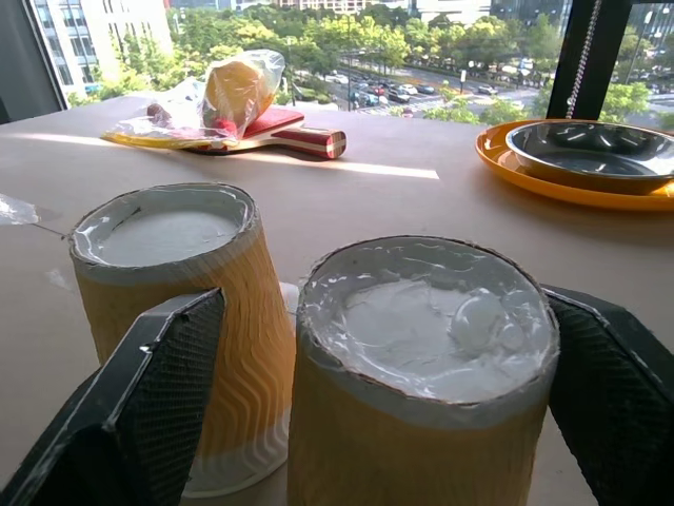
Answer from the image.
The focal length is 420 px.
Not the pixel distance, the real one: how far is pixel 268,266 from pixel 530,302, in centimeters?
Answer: 7.2
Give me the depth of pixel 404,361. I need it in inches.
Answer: 3.1
